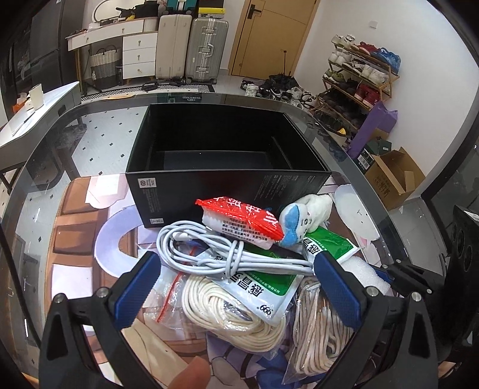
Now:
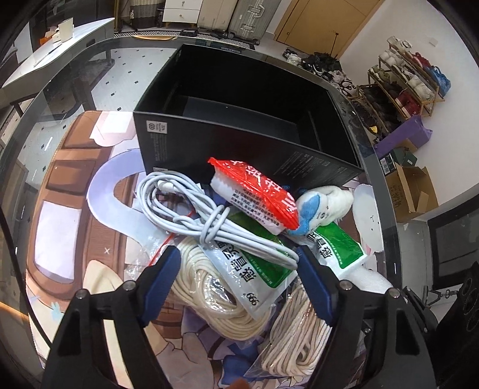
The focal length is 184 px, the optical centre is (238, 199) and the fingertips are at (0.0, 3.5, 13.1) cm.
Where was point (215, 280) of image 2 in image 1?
[226, 302]
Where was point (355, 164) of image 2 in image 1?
[322, 170]
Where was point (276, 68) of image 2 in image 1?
[235, 107]
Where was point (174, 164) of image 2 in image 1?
[167, 212]
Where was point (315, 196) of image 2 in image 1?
[294, 206]
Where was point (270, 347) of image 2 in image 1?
[297, 350]
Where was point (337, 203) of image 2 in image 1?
[316, 208]
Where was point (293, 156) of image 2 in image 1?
[264, 180]
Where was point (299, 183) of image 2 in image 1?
[279, 202]
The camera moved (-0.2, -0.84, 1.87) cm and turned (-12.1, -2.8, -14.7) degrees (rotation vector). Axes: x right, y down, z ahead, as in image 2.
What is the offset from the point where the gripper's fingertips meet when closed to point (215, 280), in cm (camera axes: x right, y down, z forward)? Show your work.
Same point in image 1: (226, 302)
Lens distortion: too large to triangulate
Estimated depth: about 11.1 cm
Right of the camera: about -1.5 cm
Down from the camera: about 5.3 cm
Offset = (right, down, depth) - fingertips = (-1.5, 5.3, 11.1) - (0.0, 3.5, 13.1) = (-1.5, 1.8, -2.0) cm
Would closing now pinch that exact spot? maybe
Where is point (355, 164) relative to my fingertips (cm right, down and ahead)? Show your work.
Same point in image 1: (322, 170)
Lens distortion: too large to triangulate
Estimated depth: about 13.9 cm
Right of the camera: about 10.5 cm
Down from the camera: about -3.1 cm
Offset = (right, down, depth) - fingertips = (10.5, -3.1, 13.9) - (0.0, 3.5, 13.1) = (10.5, -6.6, 0.8) cm
Would closing now pinch that exact spot? no
